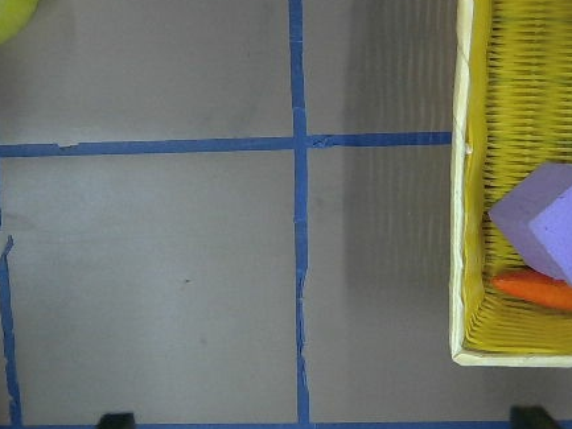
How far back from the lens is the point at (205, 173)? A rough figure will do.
around 47 centimeters

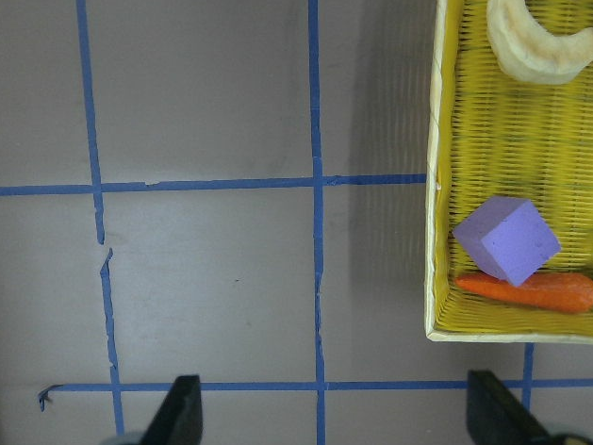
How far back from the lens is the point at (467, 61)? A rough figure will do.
around 44 centimeters

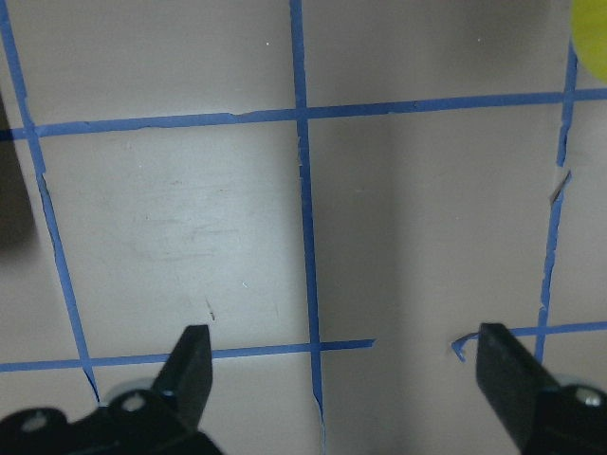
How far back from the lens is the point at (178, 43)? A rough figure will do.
around 37 centimeters

